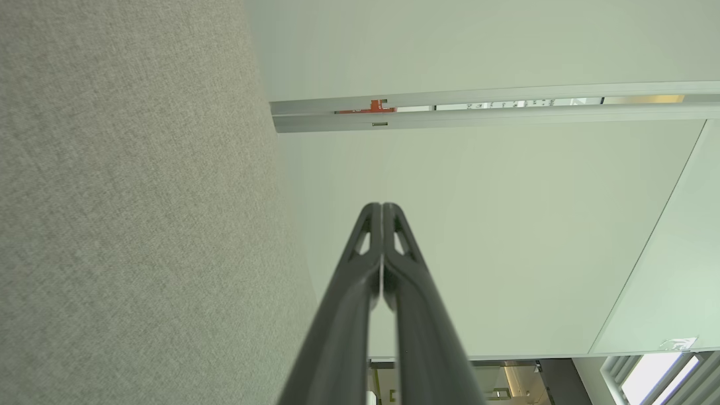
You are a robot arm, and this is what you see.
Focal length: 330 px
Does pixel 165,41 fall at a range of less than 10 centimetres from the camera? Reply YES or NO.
NO
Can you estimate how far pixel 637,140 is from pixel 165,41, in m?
Roughly 0.907 metres
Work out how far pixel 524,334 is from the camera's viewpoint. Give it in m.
Roughly 1.129 metres
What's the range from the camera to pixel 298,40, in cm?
Roughly 64.3 centimetres
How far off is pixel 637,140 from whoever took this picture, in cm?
Roughly 69.2 centimetres
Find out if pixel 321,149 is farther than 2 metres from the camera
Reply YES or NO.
NO
